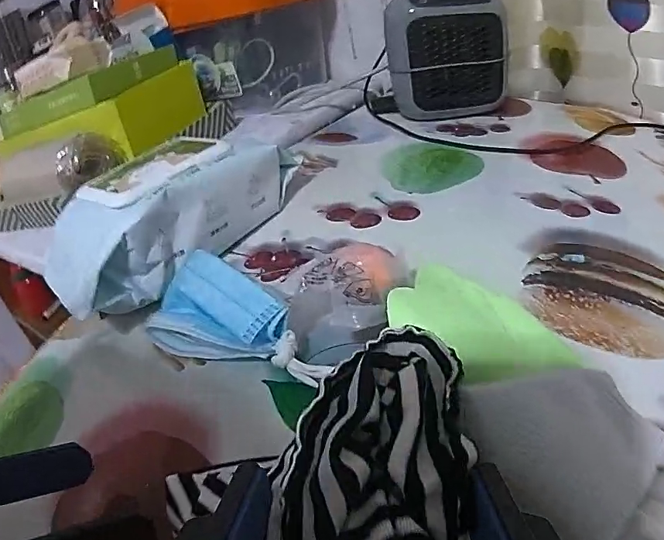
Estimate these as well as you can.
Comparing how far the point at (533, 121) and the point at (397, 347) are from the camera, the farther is the point at (533, 121).
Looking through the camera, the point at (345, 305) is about 18.9 centimeters away.
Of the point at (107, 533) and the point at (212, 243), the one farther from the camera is the point at (212, 243).
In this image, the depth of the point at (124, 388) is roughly 22.3 centimeters.
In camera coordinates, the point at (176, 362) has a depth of 23.0 centimeters.
